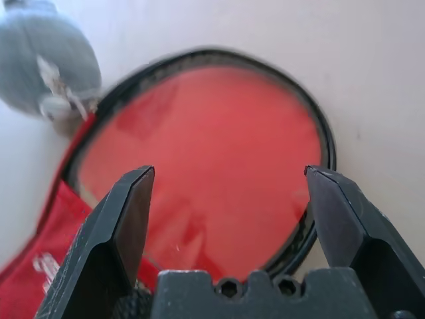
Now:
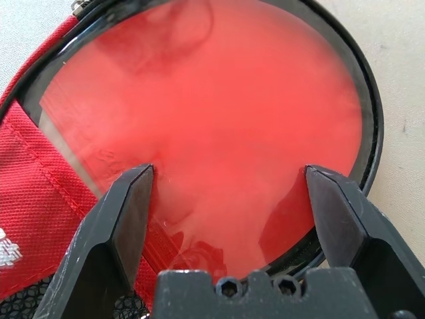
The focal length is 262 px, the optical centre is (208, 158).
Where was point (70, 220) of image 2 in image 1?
hidden
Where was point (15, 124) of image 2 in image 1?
[67, 192]
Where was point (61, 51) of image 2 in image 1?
[92, 135]
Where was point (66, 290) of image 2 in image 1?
on the gripper
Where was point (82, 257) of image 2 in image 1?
on the gripper
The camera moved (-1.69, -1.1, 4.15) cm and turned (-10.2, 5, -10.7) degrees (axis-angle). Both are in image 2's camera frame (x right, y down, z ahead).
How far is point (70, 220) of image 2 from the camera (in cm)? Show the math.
In image 1: hidden, so can't triangulate
Depth ≈ 10.9 cm
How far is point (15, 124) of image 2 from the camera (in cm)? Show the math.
In image 1: (67, 192)
Lens distortion: small
With the camera's turn undone = (67, 192) rotated by (10.2, -5, 10.7) degrees = (36, 116)
Parallax in x = 36 - 15 = 21 px
Pixels from centre = 36 - 208 = -172 px
Depth = (focal length * move right - pixels from centre * move ahead) / parallax = (262 * (-1.69) - (-172) * 4.15) / 21 = (-442.78 - (-713.8)) / 21 = 271.02 / 21 = 12.9 cm
